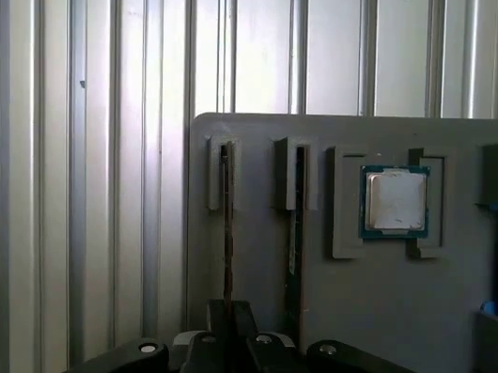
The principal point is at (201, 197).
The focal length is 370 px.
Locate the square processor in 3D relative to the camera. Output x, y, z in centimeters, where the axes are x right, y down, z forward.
(9.8, 0.7, 18.8)
